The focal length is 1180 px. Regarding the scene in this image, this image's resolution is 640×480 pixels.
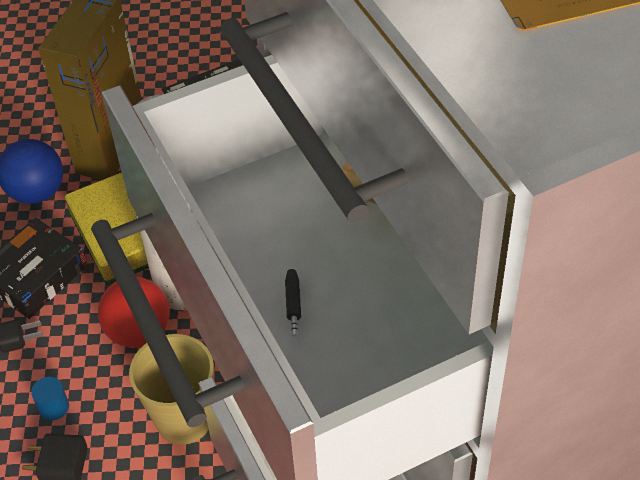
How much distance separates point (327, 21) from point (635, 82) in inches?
6.04

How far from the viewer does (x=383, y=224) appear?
0.747 meters

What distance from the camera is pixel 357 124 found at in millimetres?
592

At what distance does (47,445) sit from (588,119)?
2.227 ft

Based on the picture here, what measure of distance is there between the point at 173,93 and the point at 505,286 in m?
0.277

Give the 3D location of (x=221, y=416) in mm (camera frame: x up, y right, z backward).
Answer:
(-141, -78, -942)

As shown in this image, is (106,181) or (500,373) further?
(106,181)

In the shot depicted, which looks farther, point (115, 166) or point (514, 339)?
point (115, 166)

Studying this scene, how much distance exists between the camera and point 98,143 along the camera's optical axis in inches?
47.28

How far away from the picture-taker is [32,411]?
1.079 meters

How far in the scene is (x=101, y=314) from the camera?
108.7 cm

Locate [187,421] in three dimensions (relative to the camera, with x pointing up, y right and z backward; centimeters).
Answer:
(-9.3, -6.8, -60.7)

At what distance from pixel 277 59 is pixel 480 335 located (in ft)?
0.653

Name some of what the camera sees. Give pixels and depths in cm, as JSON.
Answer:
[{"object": "ball", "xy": [30, 171], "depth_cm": 118.5}, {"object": "cup", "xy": [159, 391], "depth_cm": 105.8}]

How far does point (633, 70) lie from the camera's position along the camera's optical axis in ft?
1.668

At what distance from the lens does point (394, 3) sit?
0.541 meters

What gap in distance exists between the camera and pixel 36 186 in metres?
1.191

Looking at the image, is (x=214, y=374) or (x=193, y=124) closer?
(x=193, y=124)
